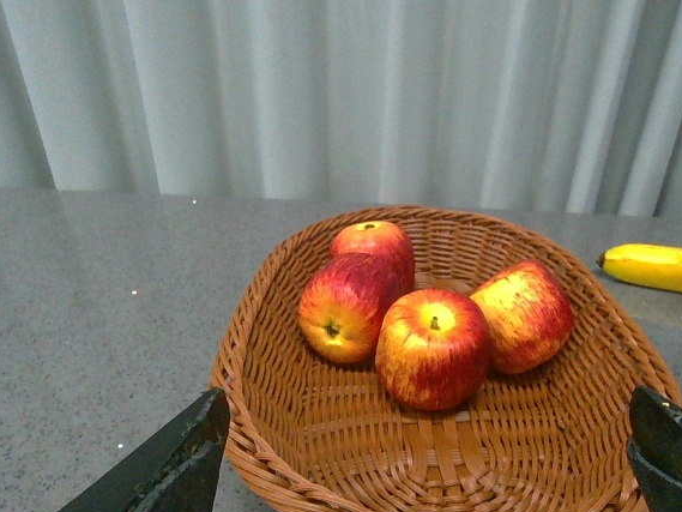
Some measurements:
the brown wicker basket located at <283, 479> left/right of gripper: left
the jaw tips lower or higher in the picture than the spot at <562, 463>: higher
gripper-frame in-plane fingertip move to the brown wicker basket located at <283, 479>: left: 1.8 in, then down: 3.3 in
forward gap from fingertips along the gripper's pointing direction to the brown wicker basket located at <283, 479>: 1.8 in
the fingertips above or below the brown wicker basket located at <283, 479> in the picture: above
